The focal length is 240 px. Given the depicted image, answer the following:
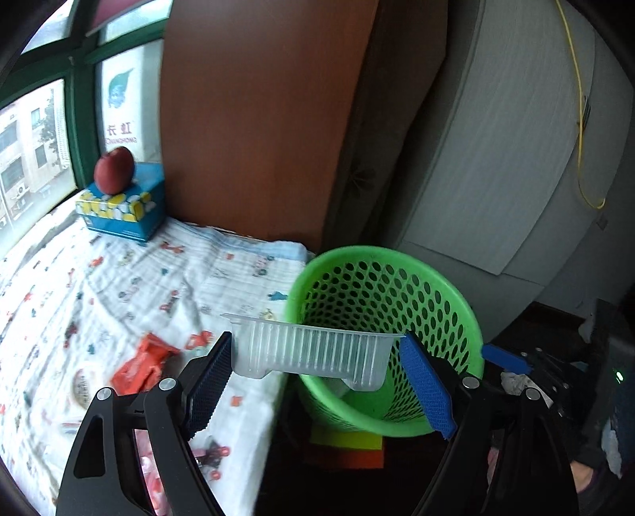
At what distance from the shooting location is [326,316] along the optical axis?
415 mm

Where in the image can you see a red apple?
(114, 170)

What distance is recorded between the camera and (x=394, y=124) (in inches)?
19.65

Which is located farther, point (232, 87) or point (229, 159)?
point (229, 159)

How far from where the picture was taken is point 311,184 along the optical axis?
1.079ft

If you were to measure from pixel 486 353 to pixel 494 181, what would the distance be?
1.521ft

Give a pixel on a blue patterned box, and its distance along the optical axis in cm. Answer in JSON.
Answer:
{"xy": [123, 210], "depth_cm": 30.6}

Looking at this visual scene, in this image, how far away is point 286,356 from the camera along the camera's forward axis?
10.3 cm

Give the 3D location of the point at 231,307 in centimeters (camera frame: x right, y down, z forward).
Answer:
(-11.2, 4.9, 30.5)

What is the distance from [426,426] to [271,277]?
10.86 inches

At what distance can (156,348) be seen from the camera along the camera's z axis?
0.219 m

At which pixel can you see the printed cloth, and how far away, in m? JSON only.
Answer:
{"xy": [167, 270], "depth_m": 0.333}

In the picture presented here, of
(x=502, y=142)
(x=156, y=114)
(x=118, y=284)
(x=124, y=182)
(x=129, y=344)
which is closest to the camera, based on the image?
(x=129, y=344)

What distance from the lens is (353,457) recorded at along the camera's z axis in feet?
1.309

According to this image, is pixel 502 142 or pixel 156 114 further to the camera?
pixel 156 114

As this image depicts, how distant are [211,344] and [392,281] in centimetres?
29.0

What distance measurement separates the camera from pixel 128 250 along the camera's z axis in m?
0.345

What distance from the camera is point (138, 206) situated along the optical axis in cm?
31.5

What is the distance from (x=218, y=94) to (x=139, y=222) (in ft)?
0.802

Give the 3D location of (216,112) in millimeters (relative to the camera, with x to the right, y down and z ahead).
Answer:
(-140, -219, 268)
